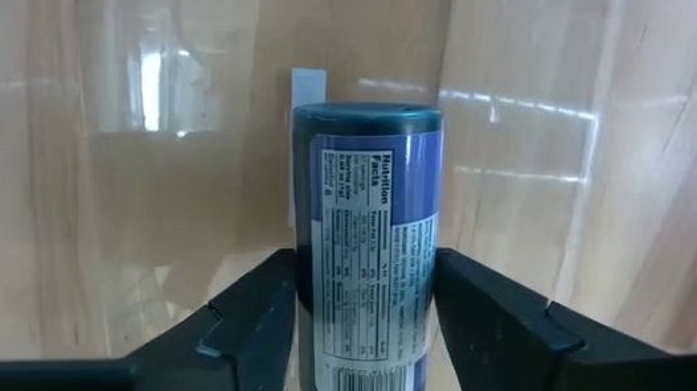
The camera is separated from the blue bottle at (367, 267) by 3.4 inches.
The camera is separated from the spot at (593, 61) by 5.1 inches.
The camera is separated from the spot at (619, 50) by 5.1 inches.
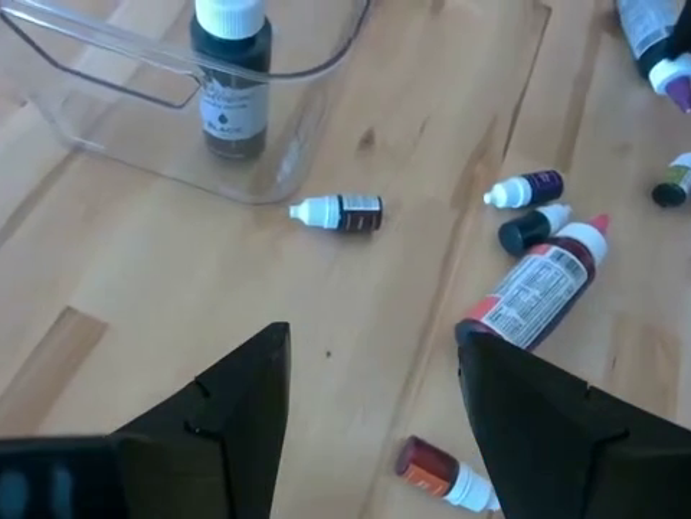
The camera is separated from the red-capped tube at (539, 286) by 9.0 inches.
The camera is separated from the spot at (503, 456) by 3.4 inches.
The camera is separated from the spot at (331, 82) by 11.9 inches.
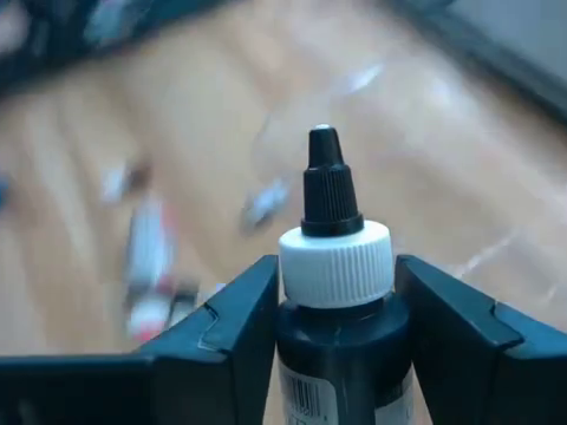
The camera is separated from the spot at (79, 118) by 17.5 inches.
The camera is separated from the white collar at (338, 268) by 3.4 inches.
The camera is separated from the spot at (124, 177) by 15.6 inches.
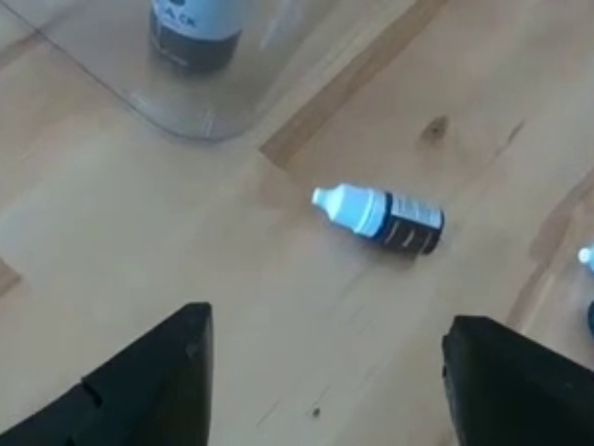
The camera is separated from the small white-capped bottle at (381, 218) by 9.2 inches.
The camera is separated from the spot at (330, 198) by 9.3 inches.
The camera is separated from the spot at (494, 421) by 3.5 inches.
